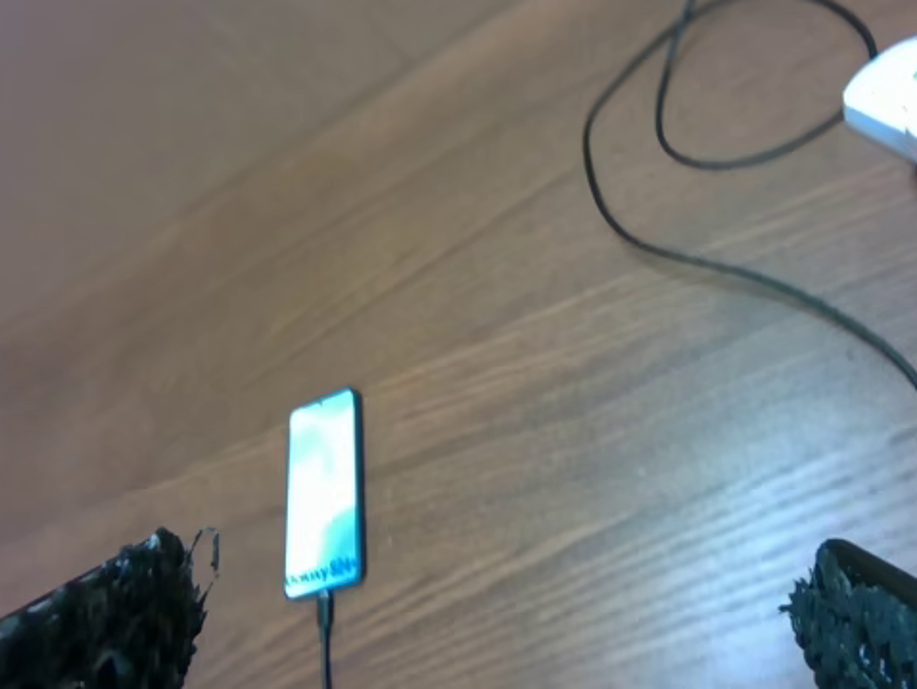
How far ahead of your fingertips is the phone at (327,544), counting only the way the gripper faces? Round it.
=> 0.30 metres
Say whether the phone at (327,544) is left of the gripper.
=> yes
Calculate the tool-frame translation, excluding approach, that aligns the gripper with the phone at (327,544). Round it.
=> left 0.14 metres and down 0.27 metres
